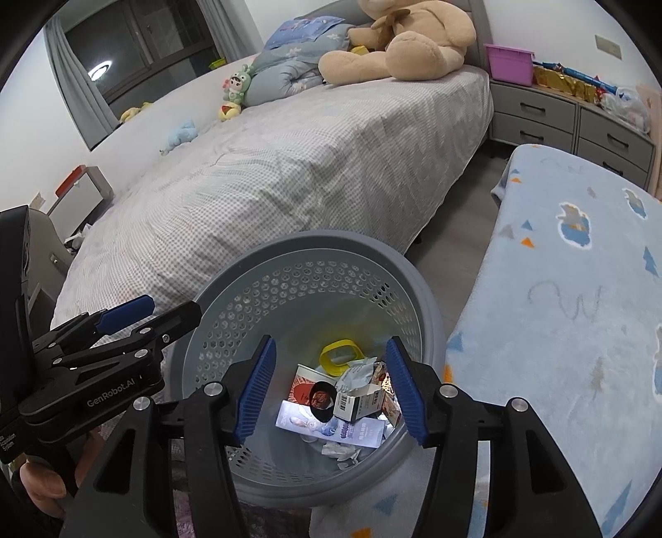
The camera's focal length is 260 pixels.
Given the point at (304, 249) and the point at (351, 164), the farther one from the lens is the point at (351, 164).
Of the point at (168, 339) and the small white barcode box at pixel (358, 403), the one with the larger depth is the small white barcode box at pixel (358, 403).
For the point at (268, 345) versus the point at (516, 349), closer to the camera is the point at (268, 345).
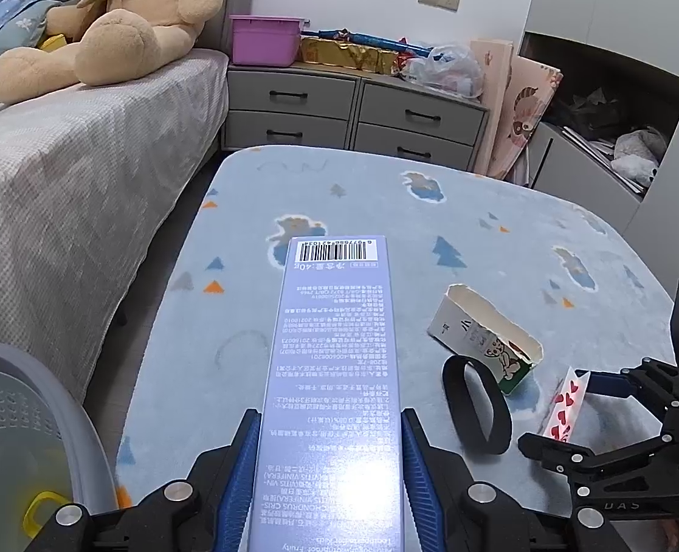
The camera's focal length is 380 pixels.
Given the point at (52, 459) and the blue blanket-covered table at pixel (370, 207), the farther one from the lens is the blue blanket-covered table at pixel (370, 207).
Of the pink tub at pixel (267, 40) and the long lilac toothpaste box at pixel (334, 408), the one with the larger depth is the pink tub.
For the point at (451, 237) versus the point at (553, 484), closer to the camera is the point at (553, 484).
